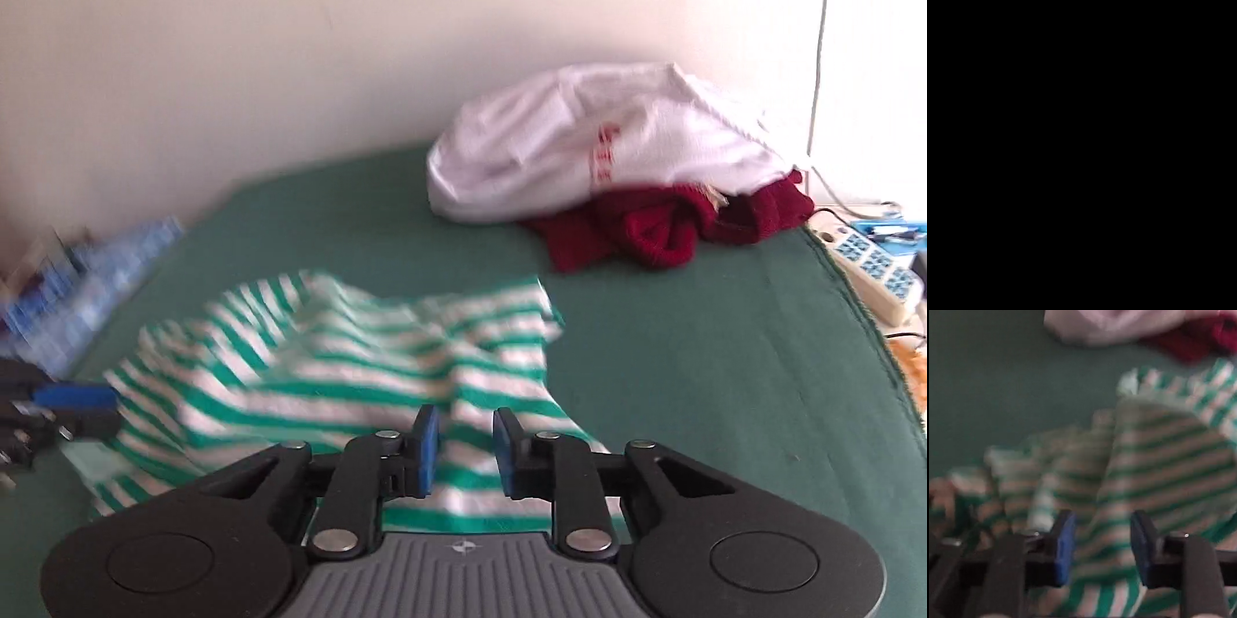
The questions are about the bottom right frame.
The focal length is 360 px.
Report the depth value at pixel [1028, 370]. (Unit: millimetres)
355 millimetres.
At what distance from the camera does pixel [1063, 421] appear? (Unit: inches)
12.1 inches.
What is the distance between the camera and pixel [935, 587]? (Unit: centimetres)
7.1 centimetres.
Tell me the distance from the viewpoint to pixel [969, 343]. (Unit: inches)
15.0 inches.
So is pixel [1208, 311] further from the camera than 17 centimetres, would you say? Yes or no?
Yes.
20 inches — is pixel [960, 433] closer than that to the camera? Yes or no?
Yes.
